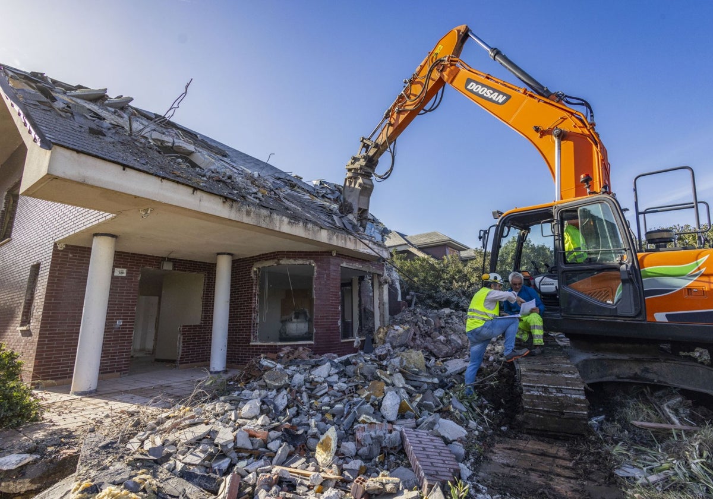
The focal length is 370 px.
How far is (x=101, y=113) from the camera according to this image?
23.0 feet

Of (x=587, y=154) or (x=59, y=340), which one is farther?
(x=59, y=340)

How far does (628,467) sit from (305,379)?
13.2ft

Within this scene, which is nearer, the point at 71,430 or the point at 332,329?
the point at 71,430

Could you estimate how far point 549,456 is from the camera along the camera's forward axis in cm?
387

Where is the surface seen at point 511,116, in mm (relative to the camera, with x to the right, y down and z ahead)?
(2508, -2153, 5910)

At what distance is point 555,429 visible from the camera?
407 centimetres

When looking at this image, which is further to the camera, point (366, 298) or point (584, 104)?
point (366, 298)

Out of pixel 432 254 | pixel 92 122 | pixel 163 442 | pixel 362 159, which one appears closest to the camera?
pixel 163 442

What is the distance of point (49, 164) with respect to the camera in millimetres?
4242

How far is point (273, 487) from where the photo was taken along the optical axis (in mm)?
3047

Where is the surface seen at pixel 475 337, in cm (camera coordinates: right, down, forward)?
(175, 130, 541)

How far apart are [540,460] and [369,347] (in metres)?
6.07

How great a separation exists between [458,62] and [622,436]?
639 cm

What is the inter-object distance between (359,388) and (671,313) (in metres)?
3.91

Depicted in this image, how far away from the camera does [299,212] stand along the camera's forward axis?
26.4 ft

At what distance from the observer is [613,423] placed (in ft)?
15.0

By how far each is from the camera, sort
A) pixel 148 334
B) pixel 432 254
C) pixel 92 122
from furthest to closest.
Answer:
pixel 432 254
pixel 148 334
pixel 92 122

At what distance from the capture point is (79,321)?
25.0ft

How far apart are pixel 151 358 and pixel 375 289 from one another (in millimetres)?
7439

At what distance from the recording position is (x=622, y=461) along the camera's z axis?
146 inches

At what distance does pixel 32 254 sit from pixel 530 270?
10256 mm

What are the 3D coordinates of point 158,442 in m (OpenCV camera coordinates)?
(-1.99, 1.94, 3.69)
